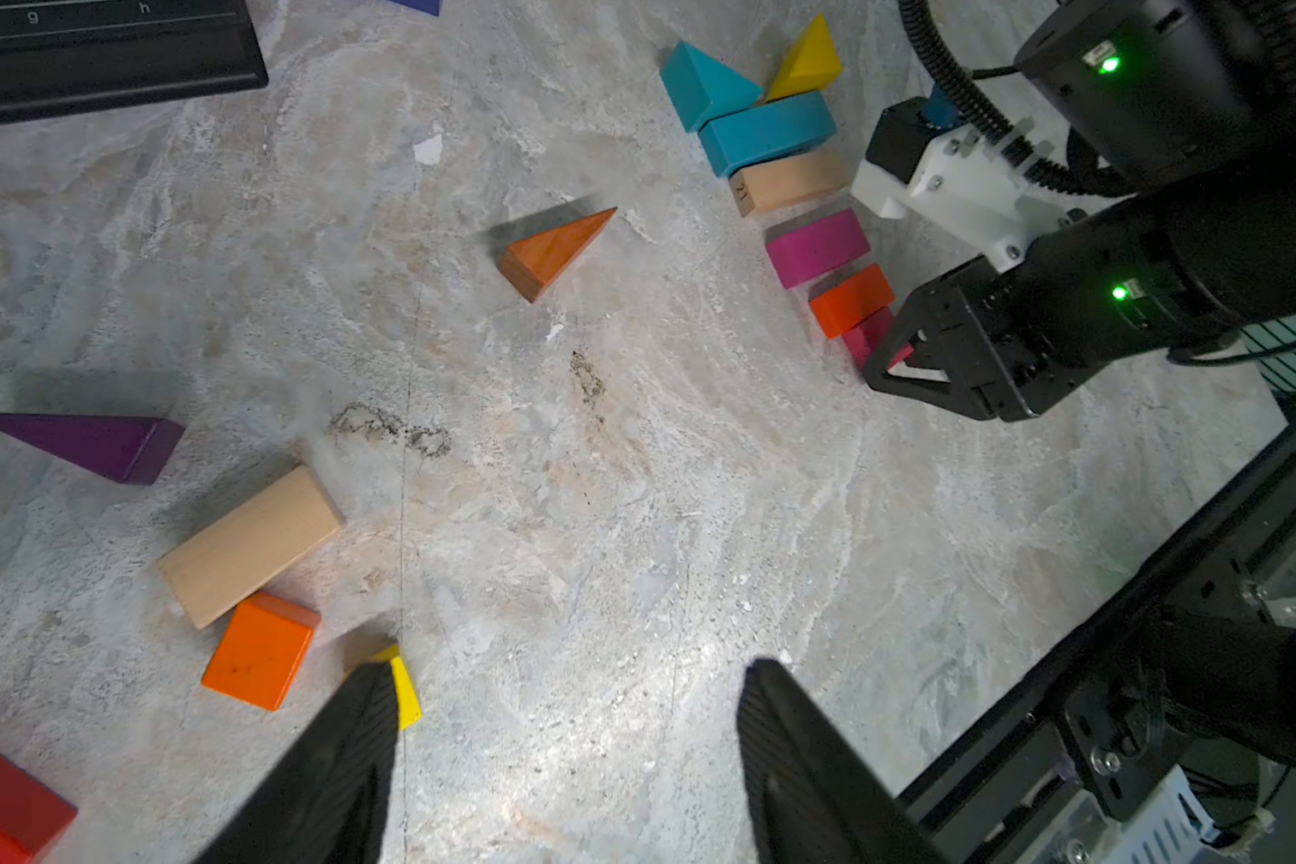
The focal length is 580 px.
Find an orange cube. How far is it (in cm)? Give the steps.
Pixel: (261, 649)
Edge pixels: (226, 632), (300, 669)
Apparent size = √((300 − 226)² + (669 − 632)²) = 83 px
Actual size ≈ 3.0 cm
Depth = focal length × actual size / apparent size = 580 × 3.0 / 83 = 21.0 cm
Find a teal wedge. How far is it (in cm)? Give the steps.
Pixel: (705, 84)
Edge pixels: (661, 70), (731, 113)
Apparent size = √((731 − 661)² + (113 − 70)²) = 82 px
Actual size ≈ 4.8 cm
Depth = focal length × actual size / apparent size = 580 × 4.8 / 82 = 34.0 cm
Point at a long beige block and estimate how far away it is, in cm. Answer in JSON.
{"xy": [249, 544], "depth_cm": 22.0}
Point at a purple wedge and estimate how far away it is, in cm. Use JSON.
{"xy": [93, 441], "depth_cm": 21.4}
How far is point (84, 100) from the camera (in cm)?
25.8
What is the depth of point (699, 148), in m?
0.351
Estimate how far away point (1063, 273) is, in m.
0.241
